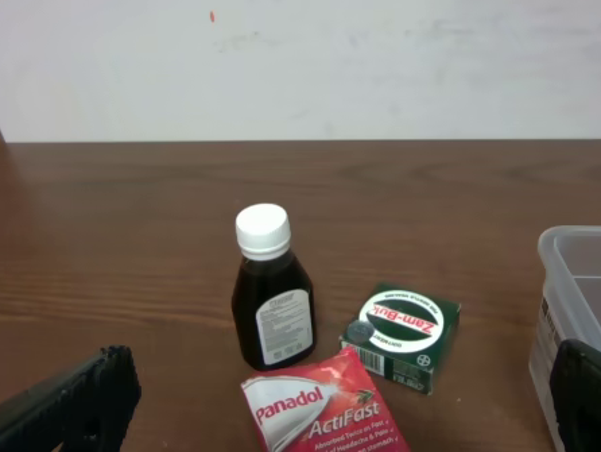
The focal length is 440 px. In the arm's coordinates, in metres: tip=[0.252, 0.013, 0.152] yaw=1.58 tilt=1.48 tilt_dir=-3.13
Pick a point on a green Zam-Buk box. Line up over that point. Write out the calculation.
Green Zam-Buk box: at (400, 333)
Where the gripper would land: below the picture
Error right in the picture ~ 0.040 m
Error up in the picture ~ 0.136 m
Picture right, in the arm's axes = (cos(yaw), sin(yaw)) = (cos(1.58), sin(1.58)) = (-0.009, 1.000)
Picture up, in the arm's axes = (-sin(yaw), cos(yaw)) = (-1.000, -0.009)
Move = error right * picture right + error up * picture up = 0.040 * (-0.009, 1.000) + 0.136 * (-1.000, -0.009) = (-0.136, 0.039) m
Target = tip + move = (0.252, 0.013) + (-0.136, 0.039) = (0.116, 0.052) m
Distance to move = sqrt((-0.136)**2 + 0.039**2) = 0.141 m
Lined up already (within 0.02 m)? 0.141 >= 0.02, so no
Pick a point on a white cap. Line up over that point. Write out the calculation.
White cap: at (263, 230)
Where the gripper would land: below the picture
Error right in the picture ~ -0.041 m
Error up in the picture ~ 0.137 m
Picture right, in the arm's axes = (cos(yaw), sin(yaw)) = (cos(1.58), sin(1.58)) = (-0.009, 1.000)
Picture up, in the arm's axes = (-sin(yaw), cos(yaw)) = (-1.000, -0.009)
Move = error right * picture right + error up * picture up = -0.041 * (-0.009, 1.000) + 0.137 * (-1.000, -0.009) = (-0.137, -0.042) m
Target = tip + move = (0.252, 0.013) + (-0.137, -0.042) = (0.115, -0.029) m
Distance to move = sqrt((-0.137)**2 + (-0.042)**2) = 0.143 m
Lined up already (within 0.02 m)? 0.143 >= 0.02, so no
